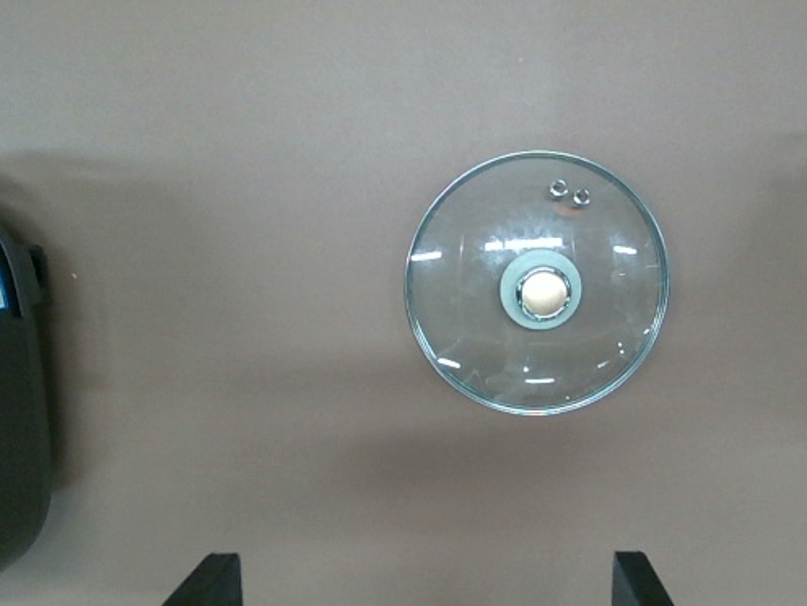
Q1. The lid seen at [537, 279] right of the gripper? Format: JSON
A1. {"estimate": true}

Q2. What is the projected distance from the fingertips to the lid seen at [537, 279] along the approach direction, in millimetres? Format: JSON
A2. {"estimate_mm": 383}

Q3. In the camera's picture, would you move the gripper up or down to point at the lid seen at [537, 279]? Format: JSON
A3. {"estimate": "up"}

